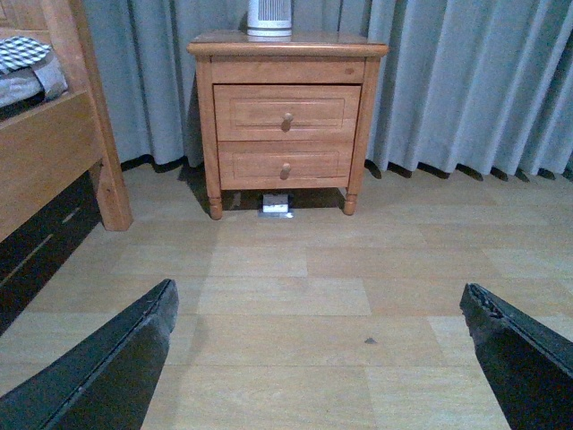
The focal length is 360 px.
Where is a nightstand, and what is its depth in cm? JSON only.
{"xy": [287, 103], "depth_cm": 89.8}
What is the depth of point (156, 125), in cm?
117.6
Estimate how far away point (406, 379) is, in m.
0.647
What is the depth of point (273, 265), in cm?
93.0
